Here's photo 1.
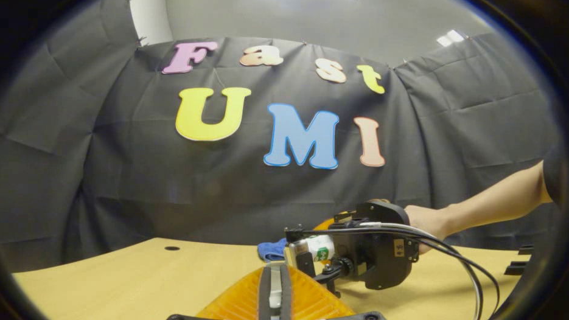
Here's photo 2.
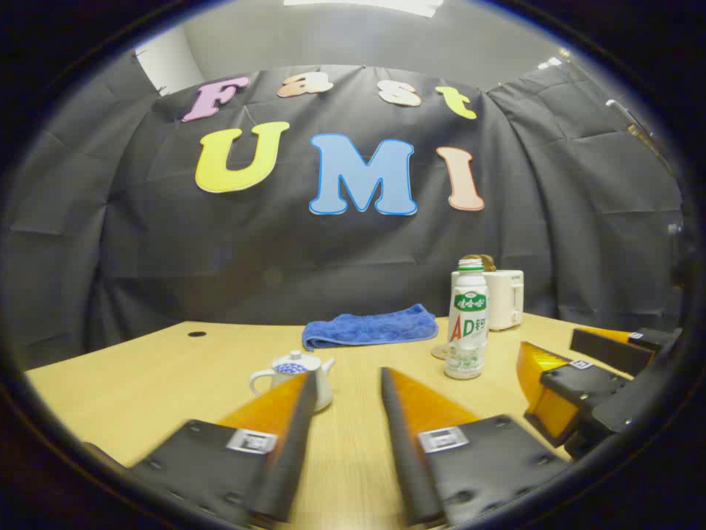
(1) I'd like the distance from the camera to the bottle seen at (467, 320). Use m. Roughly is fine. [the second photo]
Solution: 0.28 m
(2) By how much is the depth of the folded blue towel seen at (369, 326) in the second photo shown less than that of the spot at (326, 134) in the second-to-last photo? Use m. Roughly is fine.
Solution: 0.36 m
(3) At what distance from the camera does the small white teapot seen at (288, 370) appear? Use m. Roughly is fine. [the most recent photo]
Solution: 0.23 m
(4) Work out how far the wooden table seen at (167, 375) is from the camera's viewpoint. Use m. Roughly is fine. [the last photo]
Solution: 0.28 m
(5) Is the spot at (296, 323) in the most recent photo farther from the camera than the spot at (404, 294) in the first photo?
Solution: Yep
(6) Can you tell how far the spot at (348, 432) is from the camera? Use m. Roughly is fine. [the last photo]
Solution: 0.20 m
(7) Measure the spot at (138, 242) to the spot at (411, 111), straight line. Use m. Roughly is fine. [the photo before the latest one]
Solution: 1.71 m
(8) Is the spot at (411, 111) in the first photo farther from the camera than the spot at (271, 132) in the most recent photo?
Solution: Yep
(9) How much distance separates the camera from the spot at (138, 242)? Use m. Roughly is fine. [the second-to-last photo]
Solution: 0.63 m
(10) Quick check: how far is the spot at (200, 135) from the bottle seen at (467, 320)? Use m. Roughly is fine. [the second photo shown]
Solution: 1.09 m
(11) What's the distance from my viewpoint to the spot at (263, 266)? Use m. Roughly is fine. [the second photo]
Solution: 0.70 m
